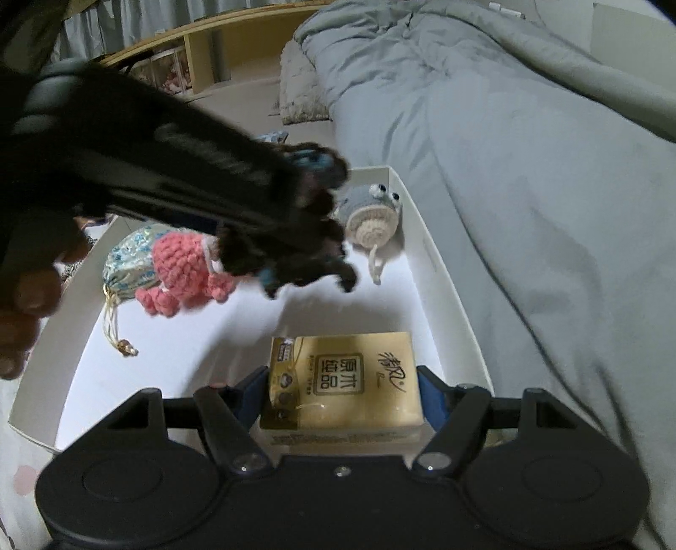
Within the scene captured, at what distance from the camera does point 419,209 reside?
254 mm

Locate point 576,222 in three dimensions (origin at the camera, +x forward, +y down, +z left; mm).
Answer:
(118, -34, -111)

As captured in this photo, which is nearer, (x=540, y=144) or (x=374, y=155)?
(x=540, y=144)

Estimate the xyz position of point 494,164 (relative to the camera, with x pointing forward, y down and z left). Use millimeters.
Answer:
(183, -87, -101)

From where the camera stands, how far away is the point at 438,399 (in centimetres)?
10.2

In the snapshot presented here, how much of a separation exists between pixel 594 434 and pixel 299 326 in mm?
196

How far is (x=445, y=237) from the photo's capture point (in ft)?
0.713

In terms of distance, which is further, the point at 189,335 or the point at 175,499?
the point at 189,335

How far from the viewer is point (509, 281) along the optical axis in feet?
0.492

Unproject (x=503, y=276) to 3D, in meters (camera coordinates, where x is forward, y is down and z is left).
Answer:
(0.155, -0.009, -0.085)

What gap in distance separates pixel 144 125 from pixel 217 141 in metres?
0.018

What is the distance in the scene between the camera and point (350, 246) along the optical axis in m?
0.282

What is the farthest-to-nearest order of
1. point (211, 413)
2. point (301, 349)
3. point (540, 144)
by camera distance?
point (540, 144), point (301, 349), point (211, 413)

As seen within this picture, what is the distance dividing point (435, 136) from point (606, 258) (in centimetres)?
21.1

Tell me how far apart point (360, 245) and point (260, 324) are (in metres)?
0.114

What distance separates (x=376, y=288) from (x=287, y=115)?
0.582 meters

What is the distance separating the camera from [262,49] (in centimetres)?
96.8

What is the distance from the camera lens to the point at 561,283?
0.385ft

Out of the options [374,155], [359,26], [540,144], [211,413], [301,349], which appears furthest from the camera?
[359,26]

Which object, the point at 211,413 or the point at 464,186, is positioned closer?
the point at 211,413

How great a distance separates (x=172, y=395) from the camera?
0.613 feet

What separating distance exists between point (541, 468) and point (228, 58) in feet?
4.877

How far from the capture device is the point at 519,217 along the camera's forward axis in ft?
0.496
